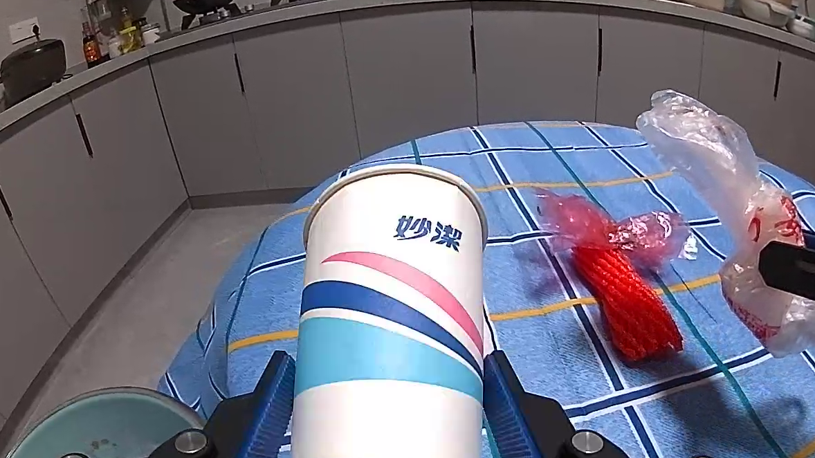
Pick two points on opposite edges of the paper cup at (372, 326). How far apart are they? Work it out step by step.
Physical span ≈ 5.0 cm
Opposite edges: (300, 324), (482, 330)
Span in the image = √((482 - 300)² + (330 - 324)²) = 182 px
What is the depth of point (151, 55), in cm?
138.0
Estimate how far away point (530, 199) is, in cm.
37.1
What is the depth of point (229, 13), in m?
1.47
